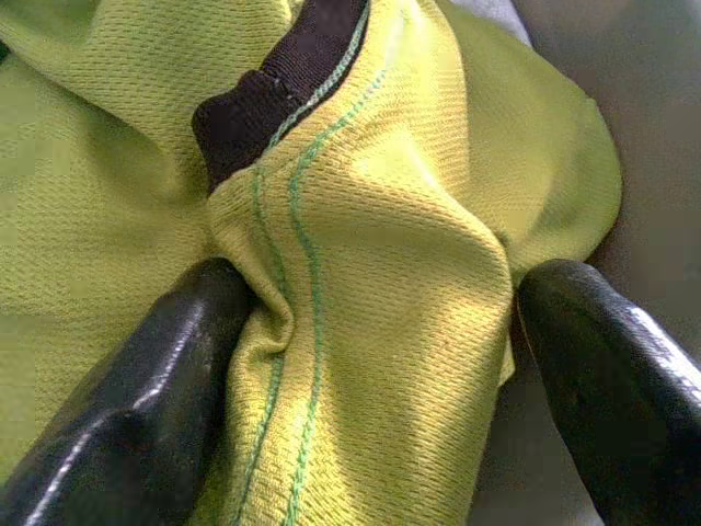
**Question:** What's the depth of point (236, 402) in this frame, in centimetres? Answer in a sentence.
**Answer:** From the viewpoint of this photo, point (236, 402) is 7.4 cm away.

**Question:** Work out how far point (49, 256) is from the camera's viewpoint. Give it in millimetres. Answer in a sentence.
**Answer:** Point (49, 256) appears at a camera distance of 87 mm.

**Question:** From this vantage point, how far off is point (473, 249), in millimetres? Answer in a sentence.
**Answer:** The range from the camera to point (473, 249) is 85 mm.

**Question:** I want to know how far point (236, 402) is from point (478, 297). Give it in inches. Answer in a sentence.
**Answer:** The estimated distance from point (478, 297) to point (236, 402) is 1.9 in.

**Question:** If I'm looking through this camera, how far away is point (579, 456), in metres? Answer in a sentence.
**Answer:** In this image, the depth of point (579, 456) is roughly 0.075 m.

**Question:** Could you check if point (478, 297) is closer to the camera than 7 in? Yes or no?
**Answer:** Yes.

